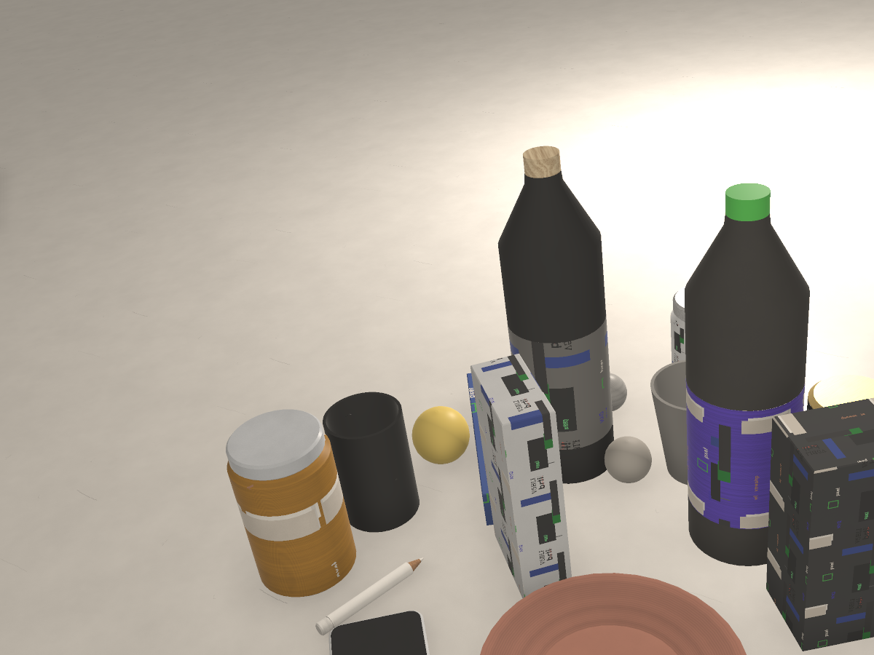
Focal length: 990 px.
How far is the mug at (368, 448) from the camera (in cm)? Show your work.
Physical size ≈ 12.7 cm
Endpoints: (357, 394), (385, 530)
Size in pixels = sqrt((385 - 357)^2 + (530 - 394)^2) = 139 px
Distance = focal length * physical size / size in pixels = 990 * 12.7 / 139 = 90.5 cm
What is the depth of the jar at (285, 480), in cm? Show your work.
Physical size ≈ 15.9 cm
Endpoints: (265, 413), (320, 592)
Size in pixels = sqrt((320 - 265)^2 + (592 - 413)^2) = 187 px
Distance = focal length * physical size / size in pixels = 990 * 15.9 / 187 = 84.2 cm
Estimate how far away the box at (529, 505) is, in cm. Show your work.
Physical size ≈ 18.7 cm
Endpoints: (508, 356), (541, 586)
Size in pixels = sqrt((541 - 508)^2 + (586 - 356)^2) = 232 px
Distance = focal length * physical size / size in pixels = 990 * 18.7 / 232 = 79.8 cm
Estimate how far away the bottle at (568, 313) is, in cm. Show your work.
Physical size ≈ 8.5 cm
Endpoints: (507, 318), (605, 311)
Size in pixels = sqrt((605 - 507)^2 + (318 - 311)^2) = 98 px
Distance = focal length * physical size / size in pixels = 990 * 8.5 / 98 = 85.9 cm
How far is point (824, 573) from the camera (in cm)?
68.8
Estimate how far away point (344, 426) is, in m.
0.917
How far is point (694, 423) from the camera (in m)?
0.770
